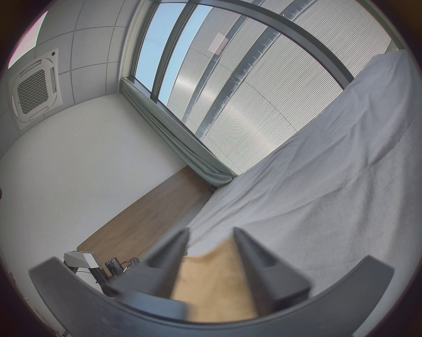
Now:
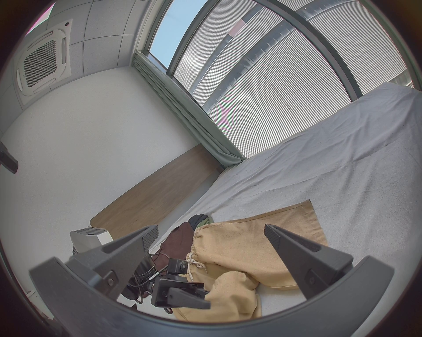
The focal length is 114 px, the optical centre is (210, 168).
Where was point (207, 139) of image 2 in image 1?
[193, 160]
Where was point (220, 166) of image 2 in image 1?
[211, 187]
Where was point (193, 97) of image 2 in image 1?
[179, 120]
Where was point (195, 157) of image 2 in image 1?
[183, 180]
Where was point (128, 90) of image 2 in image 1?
[115, 117]
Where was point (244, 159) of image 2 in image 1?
[235, 177]
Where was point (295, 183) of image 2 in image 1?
[281, 213]
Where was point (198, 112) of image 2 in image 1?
[181, 133]
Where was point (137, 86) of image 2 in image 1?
[124, 113]
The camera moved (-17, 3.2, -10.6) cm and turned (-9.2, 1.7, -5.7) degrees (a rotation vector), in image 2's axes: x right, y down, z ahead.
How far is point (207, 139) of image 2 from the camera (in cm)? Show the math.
In image 1: (193, 160)
Lens distortion: small
With the camera's turn undone = (193, 160) rotated by (9.2, -1.7, 5.7) degrees = (191, 139)
Parallax in x = 191 - 207 = -16 px
Pixels from centre = 191 - 210 = -19 px
Depth = (focal length × move right - pixels from centre × move ahead) / parallax = (114 × (-17) - (-19) × (-10.6)) / (-16) = (-1938 - 201.4) / (-16) = -2139.4 / (-16) = 133.7 cm
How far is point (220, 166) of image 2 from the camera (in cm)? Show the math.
In image 1: (211, 187)
Lens distortion: small
With the camera's turn undone = (211, 187) rotated by (9.2, -1.7, 5.7) degrees = (207, 168)
Parallax in x = 207 - 220 = -13 px
Pixels from centre = 207 - 210 = -3 px
Depth = (focal length × move right - pixels from centre × move ahead) / parallax = (114 × (-17) - (-3) × (-10.6)) / (-13) = (-1938 - 31.8) / (-13) = -1969.8 / (-13) = 151.5 cm
